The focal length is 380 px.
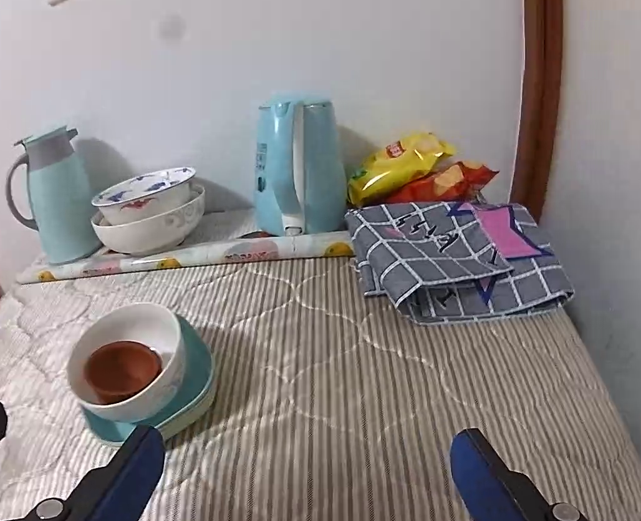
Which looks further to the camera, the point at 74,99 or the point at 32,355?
the point at 74,99

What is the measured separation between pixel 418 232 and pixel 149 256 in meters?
0.389

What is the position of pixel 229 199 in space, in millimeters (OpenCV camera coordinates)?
(-170, -117, 704)

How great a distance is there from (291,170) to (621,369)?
54.5 cm

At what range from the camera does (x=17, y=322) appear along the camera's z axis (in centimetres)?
46.2

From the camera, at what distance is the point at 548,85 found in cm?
54.6

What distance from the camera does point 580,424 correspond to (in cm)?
28.9

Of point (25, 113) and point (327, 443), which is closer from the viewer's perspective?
point (327, 443)

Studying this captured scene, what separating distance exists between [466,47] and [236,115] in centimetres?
41.8

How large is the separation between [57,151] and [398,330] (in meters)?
0.602

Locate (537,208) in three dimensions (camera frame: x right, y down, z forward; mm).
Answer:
(427, -119, 670)

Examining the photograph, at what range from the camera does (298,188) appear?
1.708 ft

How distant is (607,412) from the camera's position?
29.5 cm

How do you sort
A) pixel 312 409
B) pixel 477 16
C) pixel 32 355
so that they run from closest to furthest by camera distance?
pixel 312 409
pixel 32 355
pixel 477 16

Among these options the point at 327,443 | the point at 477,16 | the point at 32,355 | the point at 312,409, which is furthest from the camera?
the point at 477,16

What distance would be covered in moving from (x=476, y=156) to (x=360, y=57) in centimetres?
28.3

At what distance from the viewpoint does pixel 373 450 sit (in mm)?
293

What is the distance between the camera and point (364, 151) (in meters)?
0.671

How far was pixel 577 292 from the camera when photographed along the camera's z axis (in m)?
0.556

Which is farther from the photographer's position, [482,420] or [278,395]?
[278,395]

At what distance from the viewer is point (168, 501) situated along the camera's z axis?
25.1 cm

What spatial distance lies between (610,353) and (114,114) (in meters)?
0.917

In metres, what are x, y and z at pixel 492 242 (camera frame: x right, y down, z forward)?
(0.224, -0.030, 0.468)
